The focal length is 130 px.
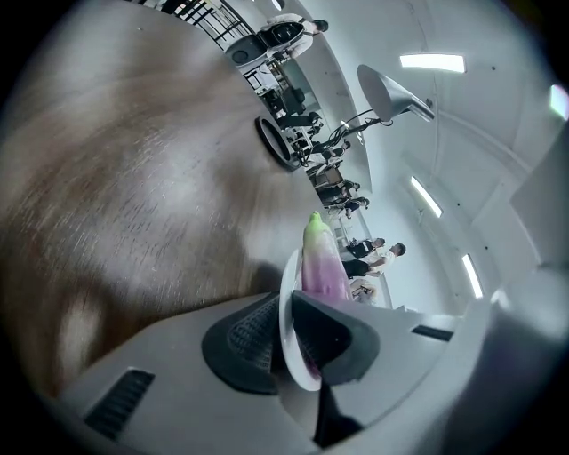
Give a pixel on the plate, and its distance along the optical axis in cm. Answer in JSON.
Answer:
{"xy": [289, 306], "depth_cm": 9.9}

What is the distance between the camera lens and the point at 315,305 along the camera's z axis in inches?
3.18

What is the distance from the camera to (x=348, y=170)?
413.9 cm

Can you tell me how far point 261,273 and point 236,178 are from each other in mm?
108

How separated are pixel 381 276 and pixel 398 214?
196.3cm

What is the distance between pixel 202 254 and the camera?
83 mm

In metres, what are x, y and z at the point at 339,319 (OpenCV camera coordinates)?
(0.029, 0.051, 0.062)

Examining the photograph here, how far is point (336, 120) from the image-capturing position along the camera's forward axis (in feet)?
12.266

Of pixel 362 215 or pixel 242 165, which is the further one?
pixel 362 215

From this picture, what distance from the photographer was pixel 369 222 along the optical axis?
12.565 feet

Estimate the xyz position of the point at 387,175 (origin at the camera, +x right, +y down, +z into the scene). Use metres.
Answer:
(3.270, -1.658, 3.600)

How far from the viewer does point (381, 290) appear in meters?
2.902

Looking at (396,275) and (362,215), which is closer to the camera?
(396,275)

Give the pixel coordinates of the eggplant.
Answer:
(321,262)

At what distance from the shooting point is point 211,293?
0.079m

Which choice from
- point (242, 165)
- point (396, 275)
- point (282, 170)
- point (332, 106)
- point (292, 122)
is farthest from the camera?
point (332, 106)

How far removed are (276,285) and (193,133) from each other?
182 millimetres

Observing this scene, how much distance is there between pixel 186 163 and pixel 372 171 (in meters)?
4.830

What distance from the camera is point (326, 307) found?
75 mm
